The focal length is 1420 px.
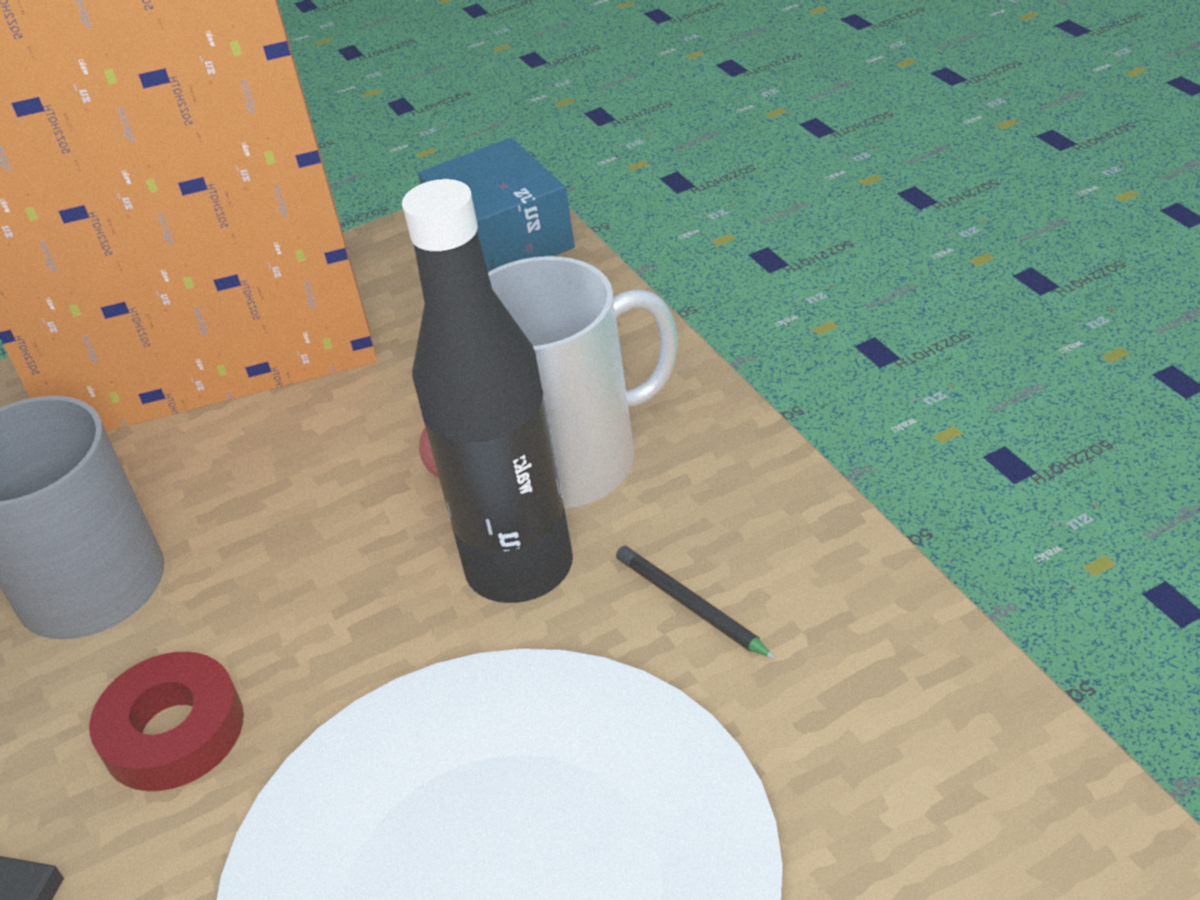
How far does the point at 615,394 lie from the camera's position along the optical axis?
2.533 feet

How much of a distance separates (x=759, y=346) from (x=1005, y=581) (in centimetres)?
53.7

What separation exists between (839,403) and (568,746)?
130.8cm

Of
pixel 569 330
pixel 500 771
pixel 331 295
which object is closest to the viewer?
pixel 500 771

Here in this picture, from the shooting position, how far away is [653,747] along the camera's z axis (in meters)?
0.659

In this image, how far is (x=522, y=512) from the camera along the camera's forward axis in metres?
0.710

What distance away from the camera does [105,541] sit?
74.4 centimetres

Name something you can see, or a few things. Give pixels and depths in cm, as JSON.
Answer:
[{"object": "bottle", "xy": [483, 409], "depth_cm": 66.1}, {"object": "box", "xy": [511, 202], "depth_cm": 94.7}]

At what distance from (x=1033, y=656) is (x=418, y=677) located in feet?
3.446

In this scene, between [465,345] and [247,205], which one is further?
[247,205]

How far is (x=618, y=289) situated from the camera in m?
0.947

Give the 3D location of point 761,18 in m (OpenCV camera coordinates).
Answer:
(0.315, -0.841, 2.777)

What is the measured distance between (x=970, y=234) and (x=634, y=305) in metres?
1.518

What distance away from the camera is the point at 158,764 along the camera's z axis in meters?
0.675

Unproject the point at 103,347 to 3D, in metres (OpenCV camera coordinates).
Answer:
(-0.299, -0.062, 0.859)

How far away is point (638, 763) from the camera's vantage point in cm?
65.7

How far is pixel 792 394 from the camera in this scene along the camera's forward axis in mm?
1944

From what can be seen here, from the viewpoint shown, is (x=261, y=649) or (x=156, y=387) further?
(x=156, y=387)
